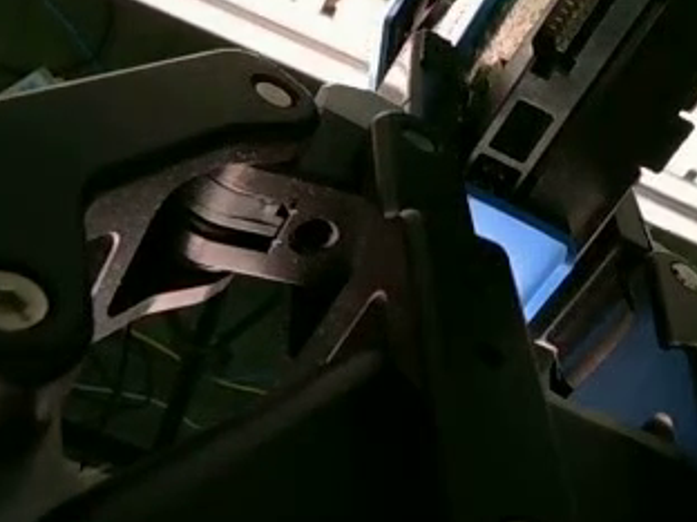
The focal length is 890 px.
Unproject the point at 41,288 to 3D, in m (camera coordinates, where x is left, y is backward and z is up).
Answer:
(0.025, -0.074, -0.002)

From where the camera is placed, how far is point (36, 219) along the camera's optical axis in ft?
0.260

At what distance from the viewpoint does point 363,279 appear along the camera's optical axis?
0.102 meters

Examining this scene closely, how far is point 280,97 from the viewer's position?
0.361ft

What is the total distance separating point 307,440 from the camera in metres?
0.077

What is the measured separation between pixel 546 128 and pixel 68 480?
0.083m

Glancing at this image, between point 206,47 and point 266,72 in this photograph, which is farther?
point 206,47

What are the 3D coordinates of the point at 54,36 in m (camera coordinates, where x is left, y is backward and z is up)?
(0.460, -1.414, 0.355)

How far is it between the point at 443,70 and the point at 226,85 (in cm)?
5.0

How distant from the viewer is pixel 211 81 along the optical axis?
10.6cm

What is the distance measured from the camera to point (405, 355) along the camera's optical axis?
0.087 meters

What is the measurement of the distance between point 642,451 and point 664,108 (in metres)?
0.056

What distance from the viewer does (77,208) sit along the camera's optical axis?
0.082 meters

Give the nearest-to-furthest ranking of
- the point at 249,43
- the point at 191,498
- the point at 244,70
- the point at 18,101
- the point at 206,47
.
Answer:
the point at 191,498 < the point at 18,101 < the point at 244,70 < the point at 249,43 < the point at 206,47

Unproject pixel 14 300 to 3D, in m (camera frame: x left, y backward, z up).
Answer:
(0.026, -0.073, -0.003)

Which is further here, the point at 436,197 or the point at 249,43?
the point at 249,43

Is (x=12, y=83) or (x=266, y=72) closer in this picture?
(x=266, y=72)

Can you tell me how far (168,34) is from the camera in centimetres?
139.5

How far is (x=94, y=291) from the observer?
0.094 metres

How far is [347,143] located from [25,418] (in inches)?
2.38

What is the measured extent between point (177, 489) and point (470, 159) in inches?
3.03

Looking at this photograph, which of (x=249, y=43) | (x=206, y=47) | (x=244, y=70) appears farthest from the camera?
(x=206, y=47)

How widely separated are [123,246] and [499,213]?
2.27 inches
